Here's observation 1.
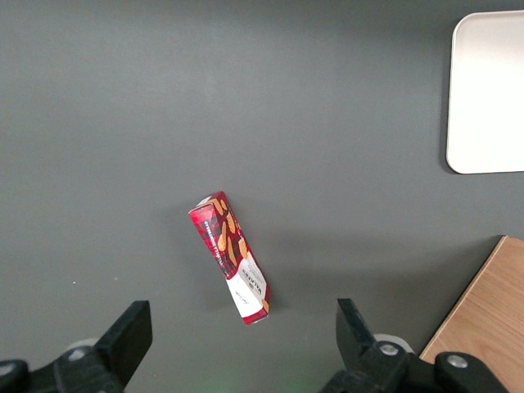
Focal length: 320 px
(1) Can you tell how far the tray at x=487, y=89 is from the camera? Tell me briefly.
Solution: Looks like 0.545 m.
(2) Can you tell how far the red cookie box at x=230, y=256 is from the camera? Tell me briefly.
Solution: 0.522 m.
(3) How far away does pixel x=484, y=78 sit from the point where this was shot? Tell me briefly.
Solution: It's roughly 0.542 m from the lens.
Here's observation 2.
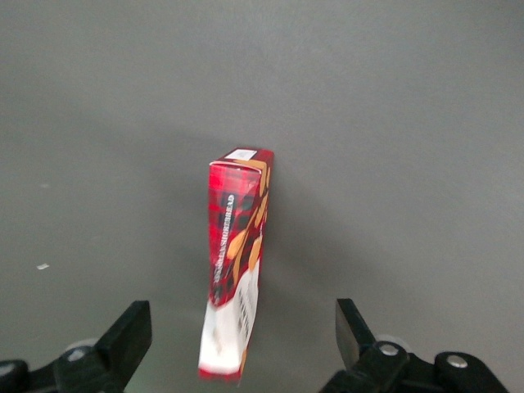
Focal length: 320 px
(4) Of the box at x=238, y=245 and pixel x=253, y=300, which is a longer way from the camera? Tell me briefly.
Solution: Pixel x=253, y=300 is deeper.
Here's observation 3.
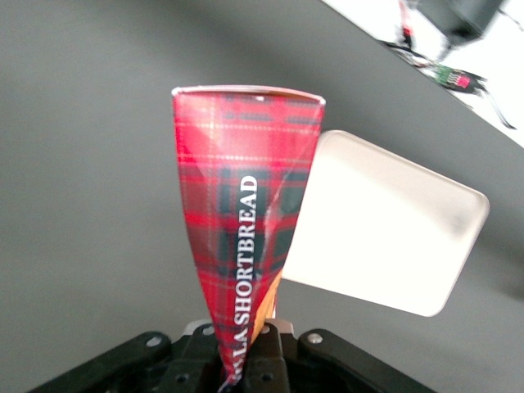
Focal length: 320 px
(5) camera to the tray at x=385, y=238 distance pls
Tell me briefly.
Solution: Estimated at 0.580 m.
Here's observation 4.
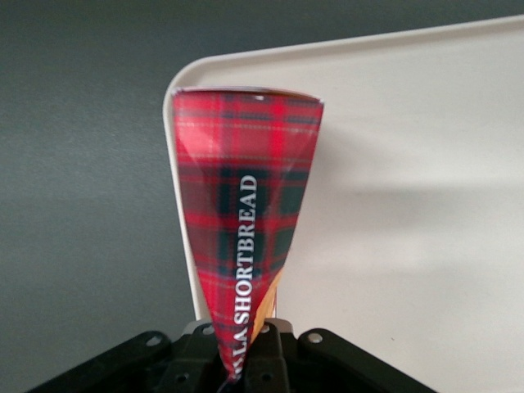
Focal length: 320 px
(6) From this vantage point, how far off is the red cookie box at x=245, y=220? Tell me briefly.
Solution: Somewhere near 0.084 m.
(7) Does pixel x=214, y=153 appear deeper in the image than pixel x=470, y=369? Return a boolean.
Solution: False
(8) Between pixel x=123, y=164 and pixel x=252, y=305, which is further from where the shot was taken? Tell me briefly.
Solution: Probably pixel x=123, y=164.
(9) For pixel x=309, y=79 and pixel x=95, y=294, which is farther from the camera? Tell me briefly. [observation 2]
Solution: Pixel x=95, y=294 sits farther back.
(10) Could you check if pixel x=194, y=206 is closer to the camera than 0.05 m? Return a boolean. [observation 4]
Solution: False
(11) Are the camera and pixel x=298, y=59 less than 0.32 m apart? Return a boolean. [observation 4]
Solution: True
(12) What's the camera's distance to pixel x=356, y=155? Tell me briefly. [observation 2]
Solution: Estimated at 0.334 m.
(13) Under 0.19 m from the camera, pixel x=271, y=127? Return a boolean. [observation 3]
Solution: True
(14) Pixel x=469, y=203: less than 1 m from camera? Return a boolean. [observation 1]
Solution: True
